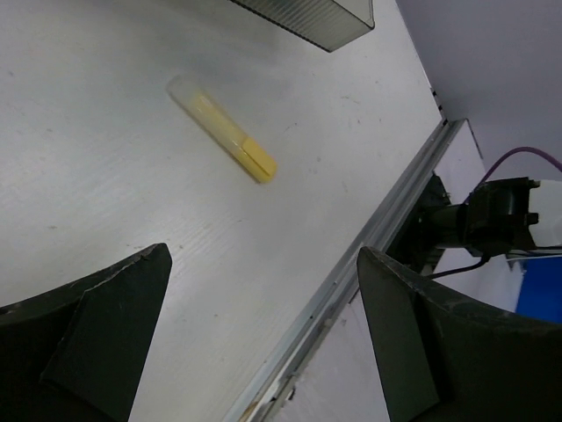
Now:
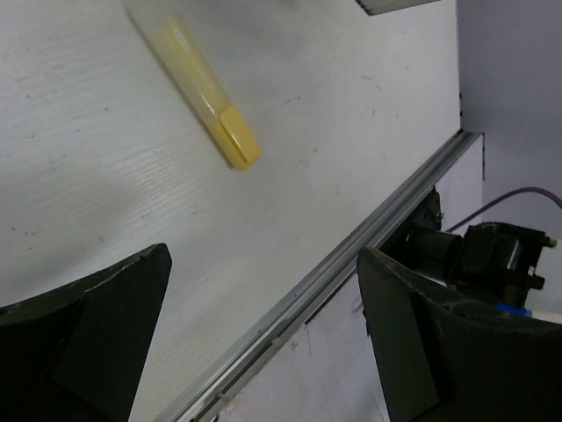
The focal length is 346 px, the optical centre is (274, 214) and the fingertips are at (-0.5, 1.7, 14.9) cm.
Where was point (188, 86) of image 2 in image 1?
[216, 131]
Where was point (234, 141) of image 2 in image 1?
[257, 163]
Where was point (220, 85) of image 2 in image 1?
[237, 125]
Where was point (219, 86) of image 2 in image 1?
[236, 126]
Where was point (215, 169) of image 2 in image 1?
[246, 186]
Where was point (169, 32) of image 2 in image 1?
[198, 99]
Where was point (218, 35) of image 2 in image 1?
[228, 93]
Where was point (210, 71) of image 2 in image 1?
[228, 118]
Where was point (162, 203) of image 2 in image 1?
[215, 217]
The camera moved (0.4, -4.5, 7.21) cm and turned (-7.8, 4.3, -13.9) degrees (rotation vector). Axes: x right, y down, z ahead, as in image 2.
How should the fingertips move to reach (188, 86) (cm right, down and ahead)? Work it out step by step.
In image 1: (216, 131)
Lens distortion: small
Corrected for the turn = (216, 131) rotated by (7.8, -4.3, 13.9) degrees = (215, 62)
Shift in x = 215 - 188 = 27 px
Pixels from centre = 215 - 274 = -59 px
Depth = (focal length · move right - pixels from centre · move ahead) / shift = (346 · 0.4 - (-59) · 7.21) / 27 = (138.4 - (-425.39)) / 27 = 563.79 / 27 = 20.9 cm
Right of the camera = (x - centre x) · depth / focal length = (188 - 274) · 20.9 / 346 = -5.2 cm
Down from the camera = (y - centre y) · depth / focal length = (86 - 214) · 20.9 / 346 = -7.7 cm
Offset = (right, down, depth) - fingertips = (-5.2, -7.7, 20.9) - (-0.5, 1.7, 14.9) = (-4.7, -9.4, 6.0) cm
Between the fingers? no
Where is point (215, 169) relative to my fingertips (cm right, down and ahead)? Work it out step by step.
In image 1: (246, 186)
Lens distortion: small
Corrected for the turn = (246, 186) rotated by (7.8, -4.3, 13.9) degrees = (233, 128)
Shift in y = 128 - 169 = -41 px
Pixels from centre = 128 - 214 = -86 px
Depth = (focal length · move down - pixels from centre · move ahead) / shift = (346 · (-4.5) - (-86) · 7.21) / (-41) = (-1557 - (-620.06)) / (-41) = -936.94 / (-41) = 22.9 cm
Right of the camera = (x - centre x) · depth / focal length = (215 - 274) · 22.9 / 346 = -3.9 cm
Down from the camera = (y - centre y) · depth / focal length = (169 - 214) · 22.9 / 346 = -3.0 cm
Offset = (right, down, depth) - fingertips = (-3.9, -3.0, 22.9) - (-0.5, 1.7, 14.9) = (-3.4, -4.7, 8.0) cm
Between the fingers? no
